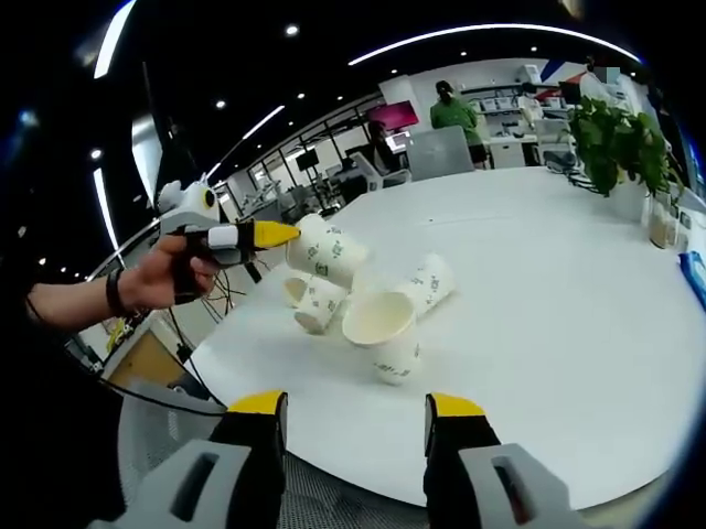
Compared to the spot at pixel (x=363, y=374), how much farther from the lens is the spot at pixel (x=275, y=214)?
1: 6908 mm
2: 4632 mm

2

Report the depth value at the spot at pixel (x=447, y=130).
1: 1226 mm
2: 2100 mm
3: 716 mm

1

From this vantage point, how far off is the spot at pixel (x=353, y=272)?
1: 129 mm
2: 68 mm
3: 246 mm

3

